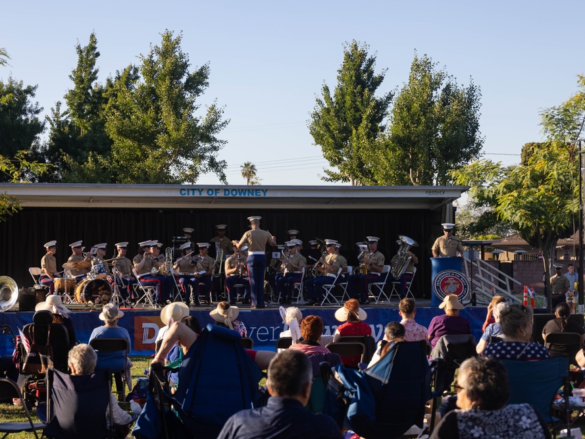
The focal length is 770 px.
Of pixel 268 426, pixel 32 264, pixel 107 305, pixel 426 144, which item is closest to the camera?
pixel 268 426

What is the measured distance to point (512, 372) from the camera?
4823 mm

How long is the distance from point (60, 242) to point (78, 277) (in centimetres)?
416

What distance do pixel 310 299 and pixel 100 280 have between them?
153 inches

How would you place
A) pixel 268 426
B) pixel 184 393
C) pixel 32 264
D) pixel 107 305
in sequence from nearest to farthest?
1. pixel 268 426
2. pixel 184 393
3. pixel 107 305
4. pixel 32 264

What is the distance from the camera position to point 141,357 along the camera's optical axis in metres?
11.6

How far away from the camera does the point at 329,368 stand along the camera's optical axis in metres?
4.93

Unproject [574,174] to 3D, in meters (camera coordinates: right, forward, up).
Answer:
(6.64, 18.14, 1.05)

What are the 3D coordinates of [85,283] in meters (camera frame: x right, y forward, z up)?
(-3.61, 13.29, -1.11)

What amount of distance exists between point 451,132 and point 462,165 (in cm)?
140

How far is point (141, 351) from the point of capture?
39.6 feet

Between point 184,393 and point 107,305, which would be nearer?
point 184,393

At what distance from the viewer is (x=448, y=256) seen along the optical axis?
14.0 meters

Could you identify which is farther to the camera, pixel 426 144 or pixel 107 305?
pixel 426 144

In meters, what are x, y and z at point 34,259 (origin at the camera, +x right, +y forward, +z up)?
(-5.98, 17.67, -0.93)

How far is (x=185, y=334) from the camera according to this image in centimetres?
578

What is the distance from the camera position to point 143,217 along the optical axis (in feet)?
59.1

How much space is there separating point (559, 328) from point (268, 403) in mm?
5457

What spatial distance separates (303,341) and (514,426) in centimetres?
267

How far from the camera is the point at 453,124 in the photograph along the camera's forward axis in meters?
28.3

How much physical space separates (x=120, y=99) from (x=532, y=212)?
15.9 meters

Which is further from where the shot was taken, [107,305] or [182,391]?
[107,305]

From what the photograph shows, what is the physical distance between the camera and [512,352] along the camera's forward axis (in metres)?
4.85
